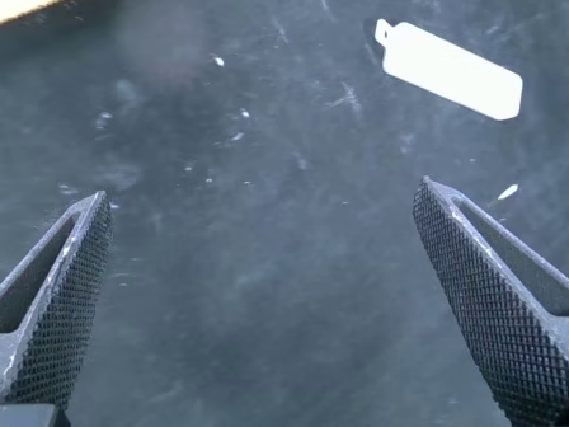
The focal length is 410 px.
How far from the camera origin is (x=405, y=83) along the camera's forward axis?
0.32 m

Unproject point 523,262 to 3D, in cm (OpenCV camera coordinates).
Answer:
(5.2, 1.1, 9.8)

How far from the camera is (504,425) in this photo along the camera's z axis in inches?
13.60

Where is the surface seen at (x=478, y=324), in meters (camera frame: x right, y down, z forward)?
(0.045, 0.026, 0.102)

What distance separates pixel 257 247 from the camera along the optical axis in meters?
0.26

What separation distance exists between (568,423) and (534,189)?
346 millimetres

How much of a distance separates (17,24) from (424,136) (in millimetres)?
282

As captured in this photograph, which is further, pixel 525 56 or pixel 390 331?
pixel 525 56

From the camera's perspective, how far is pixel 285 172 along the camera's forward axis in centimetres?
27.1

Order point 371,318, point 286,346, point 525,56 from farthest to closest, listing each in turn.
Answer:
point 525,56 → point 371,318 → point 286,346

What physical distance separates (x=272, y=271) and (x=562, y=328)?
191 millimetres

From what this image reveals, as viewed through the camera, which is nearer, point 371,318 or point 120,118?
point 120,118

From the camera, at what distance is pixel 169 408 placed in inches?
9.04

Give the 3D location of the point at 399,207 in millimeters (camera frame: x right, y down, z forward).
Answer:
(82, -4, 312)

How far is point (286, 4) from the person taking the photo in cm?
28.0

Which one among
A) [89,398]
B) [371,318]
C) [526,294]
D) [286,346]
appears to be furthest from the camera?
[371,318]

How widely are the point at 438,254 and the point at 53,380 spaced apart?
0.331 ft

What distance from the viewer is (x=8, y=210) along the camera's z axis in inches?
7.81

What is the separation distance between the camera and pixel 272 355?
260 mm

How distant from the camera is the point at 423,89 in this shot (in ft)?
1.08

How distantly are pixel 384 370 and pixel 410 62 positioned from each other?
0.23m

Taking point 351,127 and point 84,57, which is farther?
point 351,127

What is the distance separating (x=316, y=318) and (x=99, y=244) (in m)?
0.19
